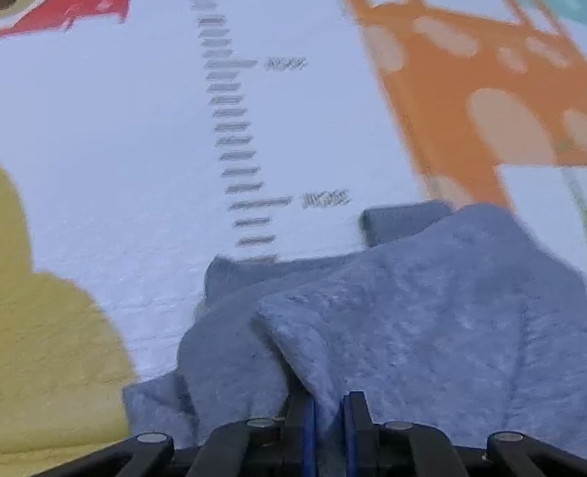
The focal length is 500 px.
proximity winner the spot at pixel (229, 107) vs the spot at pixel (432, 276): the spot at pixel (432, 276)
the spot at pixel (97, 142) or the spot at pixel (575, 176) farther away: the spot at pixel (575, 176)
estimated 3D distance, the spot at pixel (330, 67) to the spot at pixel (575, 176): 216 millimetres
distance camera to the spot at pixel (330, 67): 345 millimetres
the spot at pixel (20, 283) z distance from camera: 224 millimetres
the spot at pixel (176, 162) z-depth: 278 millimetres
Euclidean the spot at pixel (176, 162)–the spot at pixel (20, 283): 110 millimetres
